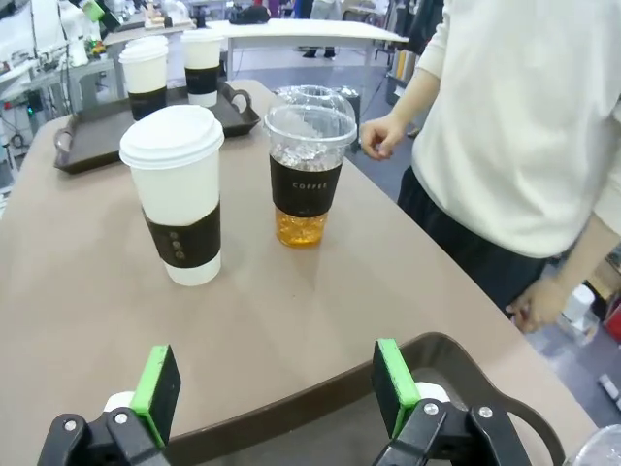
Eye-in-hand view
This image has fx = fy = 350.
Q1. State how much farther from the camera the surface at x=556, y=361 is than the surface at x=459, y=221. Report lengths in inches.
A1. About 28.4in

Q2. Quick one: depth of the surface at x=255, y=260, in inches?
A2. About 15.4in

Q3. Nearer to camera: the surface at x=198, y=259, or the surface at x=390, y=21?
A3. The surface at x=198, y=259

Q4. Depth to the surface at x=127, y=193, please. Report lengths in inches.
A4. About 18.4in

